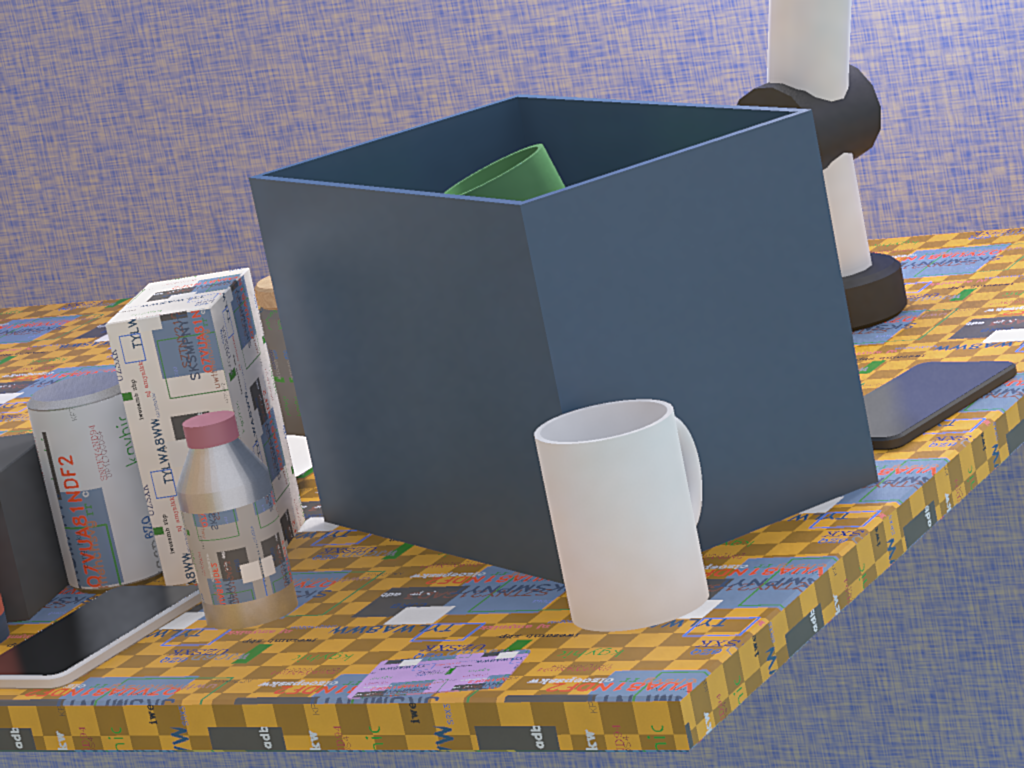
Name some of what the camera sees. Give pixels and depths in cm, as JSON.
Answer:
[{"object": "box", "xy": [188, 376], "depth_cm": 206.4}, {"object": "phone", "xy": [929, 398], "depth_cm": 214.2}]

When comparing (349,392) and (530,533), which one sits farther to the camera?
(349,392)

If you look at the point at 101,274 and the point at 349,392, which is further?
the point at 101,274

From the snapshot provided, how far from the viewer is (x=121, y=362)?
2.068 meters

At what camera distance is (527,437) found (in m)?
1.938

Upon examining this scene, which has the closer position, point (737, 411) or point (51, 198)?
point (737, 411)

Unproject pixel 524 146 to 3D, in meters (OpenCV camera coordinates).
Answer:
(0.008, -0.150, 2.220)

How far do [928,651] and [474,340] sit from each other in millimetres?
866

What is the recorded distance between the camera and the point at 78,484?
209.5 centimetres

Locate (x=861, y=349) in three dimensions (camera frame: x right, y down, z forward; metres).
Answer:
(0.230, -0.023, 2.322)

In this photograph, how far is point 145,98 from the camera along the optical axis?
2903 mm

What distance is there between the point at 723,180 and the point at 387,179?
29.7 cm

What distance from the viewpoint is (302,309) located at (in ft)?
6.936

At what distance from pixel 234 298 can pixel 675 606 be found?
15.41 inches

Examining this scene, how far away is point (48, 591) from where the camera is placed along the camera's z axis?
2.121 meters

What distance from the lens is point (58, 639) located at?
79.26 inches

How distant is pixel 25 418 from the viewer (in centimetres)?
261.3

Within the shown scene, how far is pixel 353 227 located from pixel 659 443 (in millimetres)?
283
